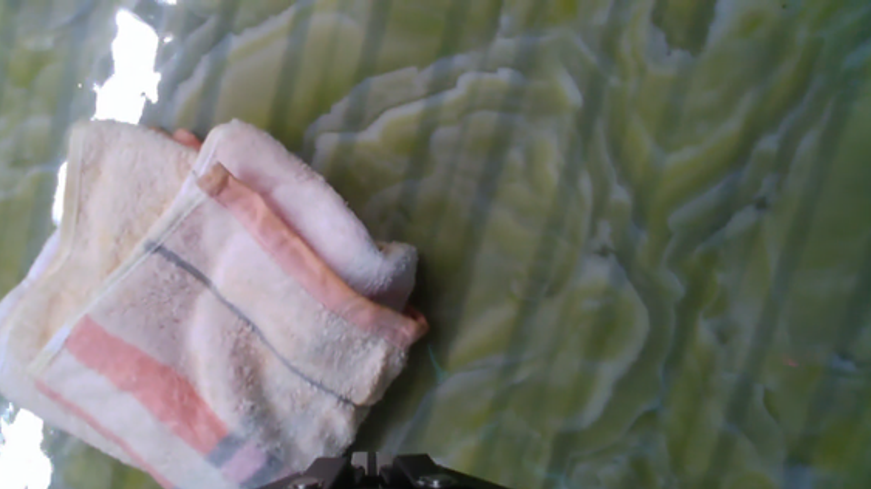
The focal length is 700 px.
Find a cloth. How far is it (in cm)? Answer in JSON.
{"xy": [217, 362], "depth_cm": 35.1}
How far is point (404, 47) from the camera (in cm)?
37.2
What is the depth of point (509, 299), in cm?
38.0
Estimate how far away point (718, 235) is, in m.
0.366
